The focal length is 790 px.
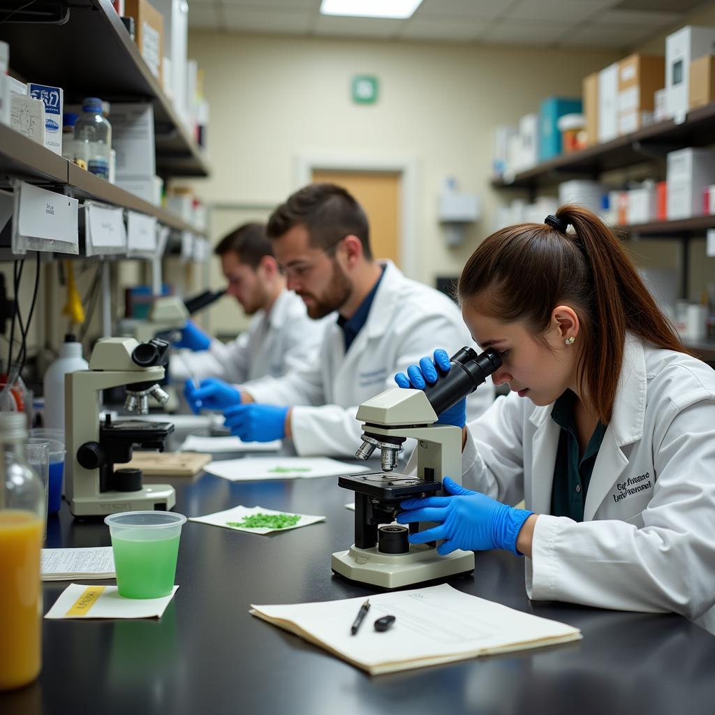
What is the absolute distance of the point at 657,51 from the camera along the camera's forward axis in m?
5.31

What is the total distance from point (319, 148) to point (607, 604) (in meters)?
4.88

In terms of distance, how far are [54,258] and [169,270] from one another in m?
3.51

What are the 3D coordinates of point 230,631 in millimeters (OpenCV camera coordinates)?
(-161, 348, 1004)

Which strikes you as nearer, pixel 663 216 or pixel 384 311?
pixel 384 311

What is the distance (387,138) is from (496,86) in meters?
0.87

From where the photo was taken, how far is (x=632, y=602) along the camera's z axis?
3.59ft

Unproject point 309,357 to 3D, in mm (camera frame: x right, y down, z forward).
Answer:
(-207, -2, 3416)

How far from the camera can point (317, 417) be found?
2.29m

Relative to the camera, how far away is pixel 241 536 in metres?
1.44

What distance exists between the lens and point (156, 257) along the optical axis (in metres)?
2.56

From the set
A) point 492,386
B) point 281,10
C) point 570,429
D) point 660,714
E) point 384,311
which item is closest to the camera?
point 660,714

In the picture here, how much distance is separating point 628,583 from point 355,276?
5.76 ft

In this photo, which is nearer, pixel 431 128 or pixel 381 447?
pixel 381 447

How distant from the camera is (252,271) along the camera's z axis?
3871mm

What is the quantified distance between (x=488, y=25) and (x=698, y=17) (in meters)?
1.28

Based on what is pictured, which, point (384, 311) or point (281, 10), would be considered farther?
point (281, 10)

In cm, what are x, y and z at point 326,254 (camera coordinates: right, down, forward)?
(-11, -35, 268)

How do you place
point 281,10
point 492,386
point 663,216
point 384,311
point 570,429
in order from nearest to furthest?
point 570,429 < point 384,311 < point 492,386 < point 663,216 < point 281,10

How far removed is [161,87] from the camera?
2.34m

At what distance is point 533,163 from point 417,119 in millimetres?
942

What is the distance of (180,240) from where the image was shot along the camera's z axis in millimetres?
3809

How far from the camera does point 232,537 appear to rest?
1.43m
